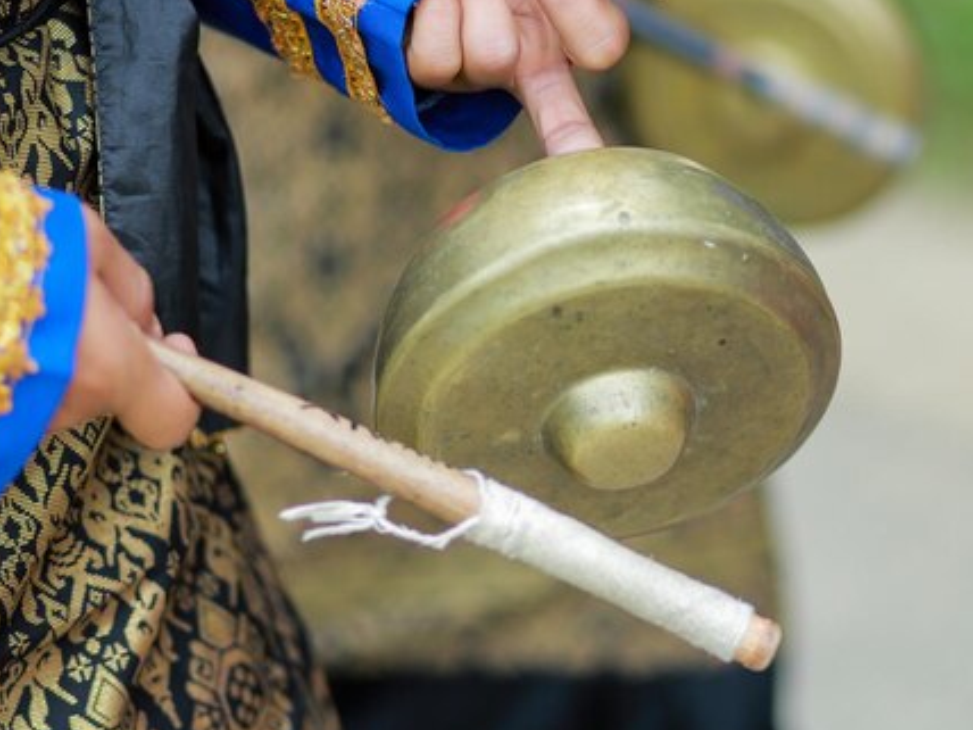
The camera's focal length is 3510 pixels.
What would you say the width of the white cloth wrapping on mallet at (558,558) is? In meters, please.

around 0.020 m

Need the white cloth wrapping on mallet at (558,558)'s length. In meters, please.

around 0.169 m

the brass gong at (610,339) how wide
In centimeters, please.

around 16.1 cm

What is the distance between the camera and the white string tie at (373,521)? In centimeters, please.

around 127.7 cm

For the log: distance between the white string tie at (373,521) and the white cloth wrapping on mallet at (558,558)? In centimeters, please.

around 8.2 cm

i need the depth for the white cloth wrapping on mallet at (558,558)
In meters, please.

around 1.231 m

